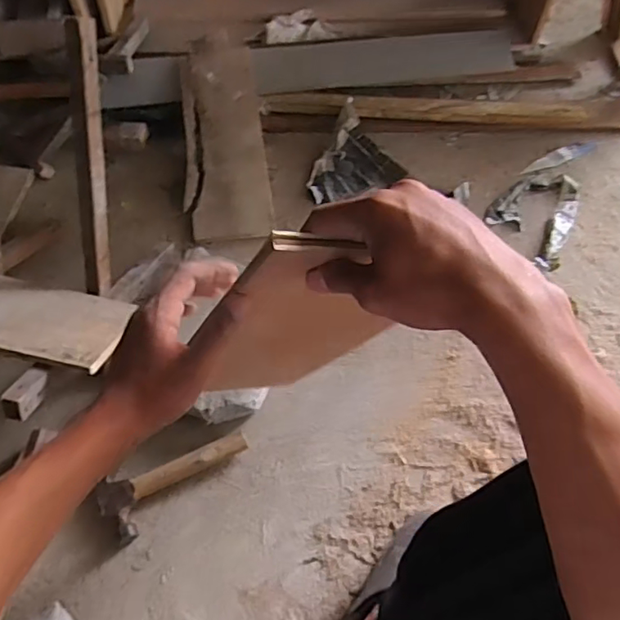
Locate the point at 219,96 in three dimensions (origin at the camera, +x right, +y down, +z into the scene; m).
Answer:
(-0.178, -0.421, 1.092)

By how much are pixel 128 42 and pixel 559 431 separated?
1.164m

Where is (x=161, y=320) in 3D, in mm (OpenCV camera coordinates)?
(-104, 7, 390)

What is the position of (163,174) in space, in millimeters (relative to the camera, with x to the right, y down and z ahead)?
(-287, -264, 1082)

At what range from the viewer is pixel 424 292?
29.1 centimetres

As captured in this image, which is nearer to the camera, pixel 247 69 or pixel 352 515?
pixel 352 515

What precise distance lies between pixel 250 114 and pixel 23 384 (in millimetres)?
689

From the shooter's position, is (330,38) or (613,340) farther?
(330,38)

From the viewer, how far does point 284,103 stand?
110.2cm

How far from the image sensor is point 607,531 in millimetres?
245

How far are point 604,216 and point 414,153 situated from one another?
38.1 centimetres

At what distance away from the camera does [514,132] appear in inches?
43.95

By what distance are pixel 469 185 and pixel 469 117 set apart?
0.158 m

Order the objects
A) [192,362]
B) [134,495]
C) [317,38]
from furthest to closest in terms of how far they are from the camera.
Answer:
1. [317,38]
2. [134,495]
3. [192,362]

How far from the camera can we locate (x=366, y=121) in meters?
1.112

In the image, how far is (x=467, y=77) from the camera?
1205mm

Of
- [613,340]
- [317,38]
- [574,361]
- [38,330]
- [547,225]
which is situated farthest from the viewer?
[317,38]

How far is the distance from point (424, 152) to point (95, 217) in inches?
26.21

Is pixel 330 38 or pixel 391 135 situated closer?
pixel 391 135

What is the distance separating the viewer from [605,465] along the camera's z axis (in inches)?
9.77

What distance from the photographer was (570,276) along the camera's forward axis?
3.182ft

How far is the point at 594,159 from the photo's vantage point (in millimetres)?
1116

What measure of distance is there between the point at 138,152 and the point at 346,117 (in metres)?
0.420
